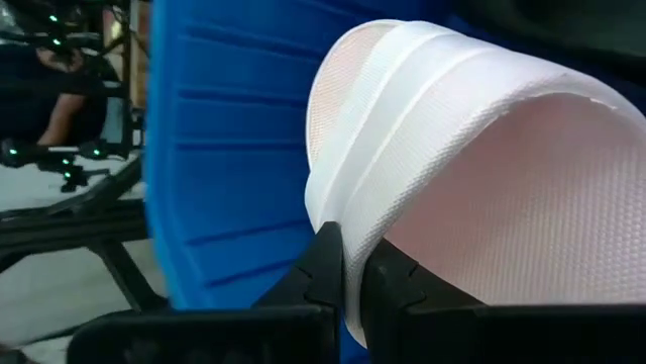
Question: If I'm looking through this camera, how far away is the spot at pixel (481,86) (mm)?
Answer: Approx. 79 mm.

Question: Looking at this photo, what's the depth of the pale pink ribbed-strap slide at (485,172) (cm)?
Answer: Approx. 13.2 cm.

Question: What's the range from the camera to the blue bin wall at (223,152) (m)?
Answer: Approx. 0.211 m.

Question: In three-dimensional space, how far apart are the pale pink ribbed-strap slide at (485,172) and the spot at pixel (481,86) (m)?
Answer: Approx. 0.062 m.

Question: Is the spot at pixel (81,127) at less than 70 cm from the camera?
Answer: No.

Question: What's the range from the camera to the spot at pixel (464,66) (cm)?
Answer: Approx. 8.7 cm.

